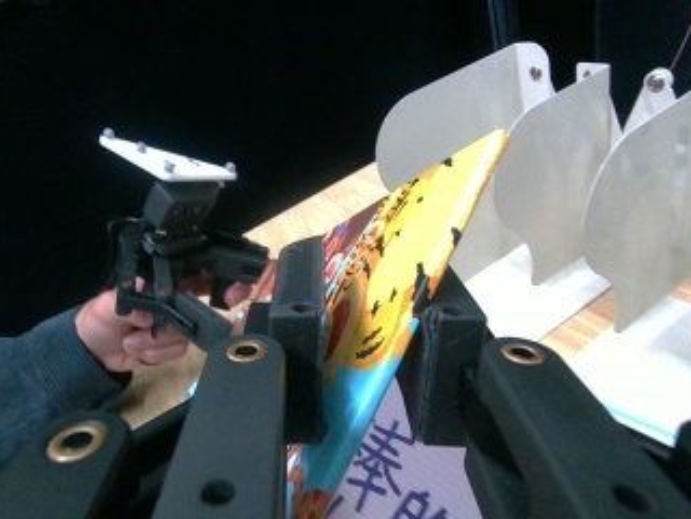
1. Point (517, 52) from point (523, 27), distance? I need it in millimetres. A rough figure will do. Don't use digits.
one thousand two hundred fifty-two millimetres
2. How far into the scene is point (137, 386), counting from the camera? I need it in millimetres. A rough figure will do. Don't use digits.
four hundred thirty millimetres
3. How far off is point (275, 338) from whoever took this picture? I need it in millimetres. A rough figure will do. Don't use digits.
seventy-seven millimetres
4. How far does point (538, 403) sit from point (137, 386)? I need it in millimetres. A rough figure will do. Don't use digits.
four hundred forty millimetres
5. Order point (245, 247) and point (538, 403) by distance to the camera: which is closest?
point (538, 403)
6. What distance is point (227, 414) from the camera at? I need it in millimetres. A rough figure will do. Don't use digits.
fifty-nine millimetres
